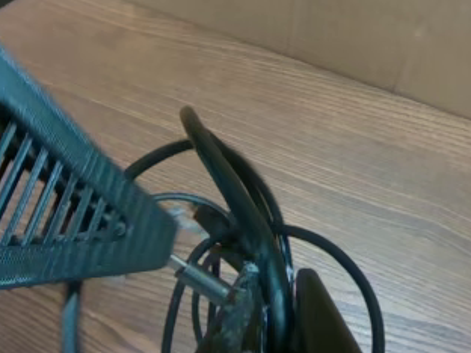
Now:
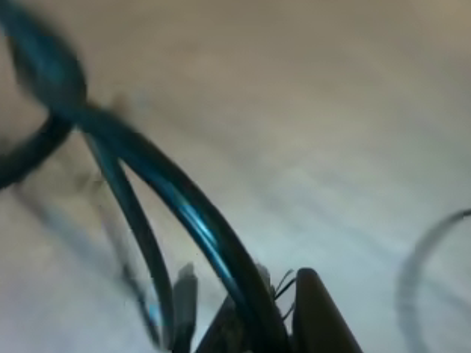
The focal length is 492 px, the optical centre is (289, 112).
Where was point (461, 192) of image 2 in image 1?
[388, 241]
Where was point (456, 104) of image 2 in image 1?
[361, 176]
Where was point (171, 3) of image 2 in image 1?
hidden
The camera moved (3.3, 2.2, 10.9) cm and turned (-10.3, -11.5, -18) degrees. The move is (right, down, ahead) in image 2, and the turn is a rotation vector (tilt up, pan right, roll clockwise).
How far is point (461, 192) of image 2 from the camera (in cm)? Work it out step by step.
Same point in image 1: (388, 241)
Lens distortion: small
Without the rotation = (388, 241) rotated by (10.3, 11.5, 18) degrees = (456, 195)
Disparity in x = 456 - 461 = -5 px, too small to triangulate
Estimated depth ~ 41.5 cm
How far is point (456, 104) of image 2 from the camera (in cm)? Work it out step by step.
Same point in image 1: (361, 176)
Lens distortion: small
Without the rotation = (361, 176) rotated by (10.3, 11.5, 18) degrees = (453, 125)
Disparity in y = 125 - 104 = 21 px
Pixels from centre = 125 - 112 = 13 px
Depth = (focal length * move down - pixels from centre * move ahead) / disparity = (492 * 2.2 - 13 * 10.9) / 21 = (1082.4 - 141.7) / 21 = 940.7 / 21 = 44.8 cm
